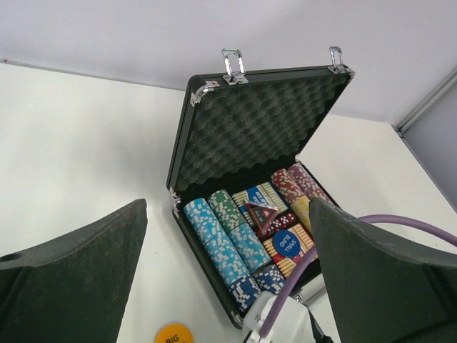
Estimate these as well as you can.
### Hey, how wide's the blue button at (286, 243)?
A) 10.8 cm
B) 7.1 cm
C) 4.7 cm
C)

### What's farther from the viewpoint: the orange round button at (175, 332) or the blue button at (286, 243)?
A) the blue button
B) the orange round button
A)

### For the log: distance between the blue button at (286, 243) and the orange round button at (175, 332)?
A) 39.4 cm
B) 21.0 cm
C) 73.7 cm
B)

